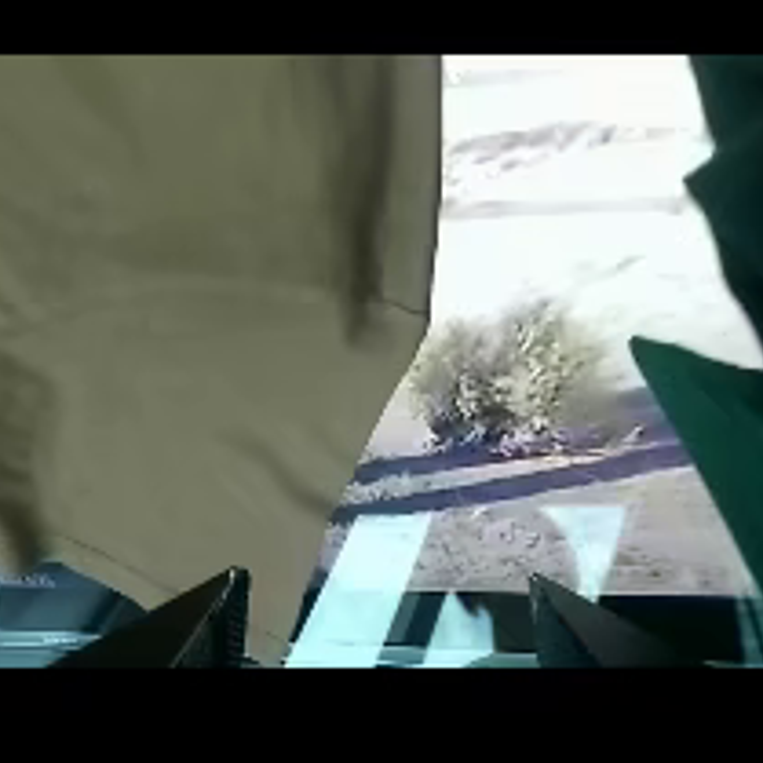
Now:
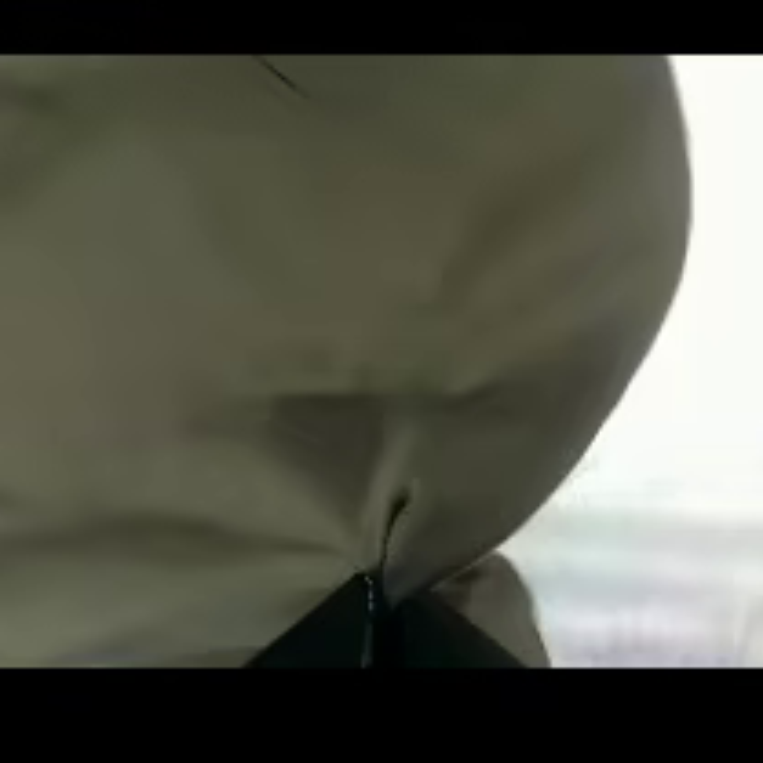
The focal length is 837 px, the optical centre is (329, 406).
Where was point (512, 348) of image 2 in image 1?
out of view
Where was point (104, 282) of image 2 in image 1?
out of view
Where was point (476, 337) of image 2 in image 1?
out of view
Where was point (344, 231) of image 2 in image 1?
out of view
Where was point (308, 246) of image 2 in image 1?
out of view
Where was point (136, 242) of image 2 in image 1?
out of view
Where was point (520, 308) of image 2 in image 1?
out of view
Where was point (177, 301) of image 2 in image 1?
out of view
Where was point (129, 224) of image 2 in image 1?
out of view
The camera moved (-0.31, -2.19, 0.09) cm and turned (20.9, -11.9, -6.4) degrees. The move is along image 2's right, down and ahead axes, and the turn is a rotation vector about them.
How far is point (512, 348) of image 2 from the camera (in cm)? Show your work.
Same point in image 1: out of view, so can't triangulate
Depth: about 20.9 cm
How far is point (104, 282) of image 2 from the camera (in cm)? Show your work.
Same point in image 1: out of view, so can't triangulate
Depth: about 22.6 cm
